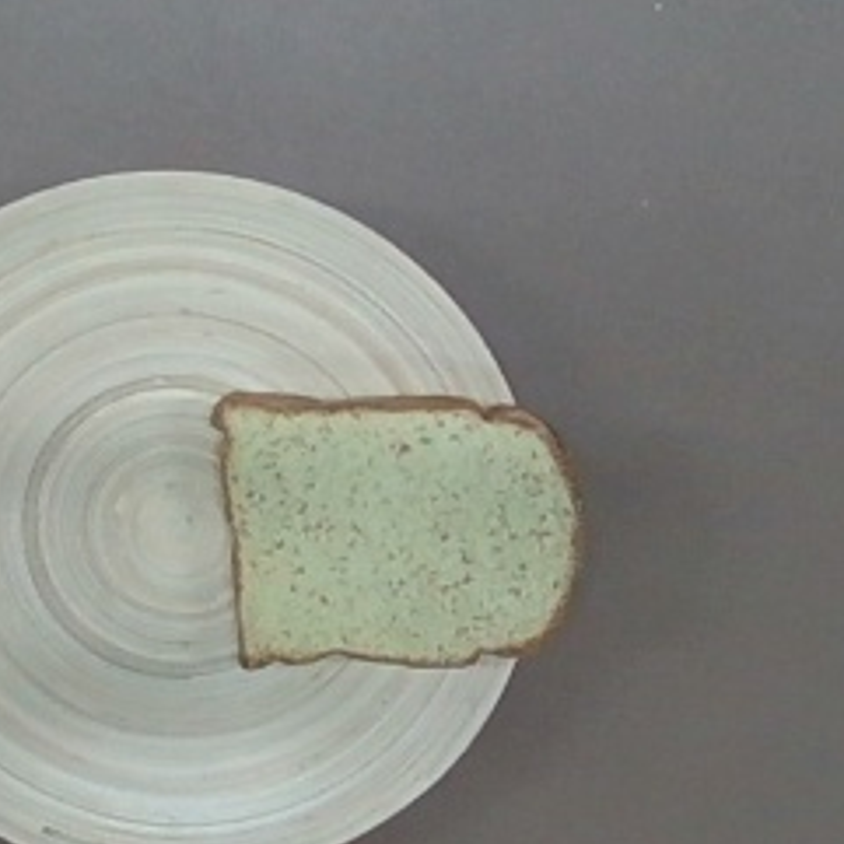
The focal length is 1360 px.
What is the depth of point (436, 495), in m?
0.53
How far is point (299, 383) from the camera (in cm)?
55.3
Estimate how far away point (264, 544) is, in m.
0.56
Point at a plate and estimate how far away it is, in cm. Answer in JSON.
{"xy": [15, 520], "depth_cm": 57.4}
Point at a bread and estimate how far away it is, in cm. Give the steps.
Location: (404, 530)
Edges: (232, 530), (579, 530)
Span in pixels = 579 - 232 = 347 px
True span ≈ 13.9 cm
Depth = focal length * true span / span in pixels = 1360 * 13.9 / 347 = 54.5 cm
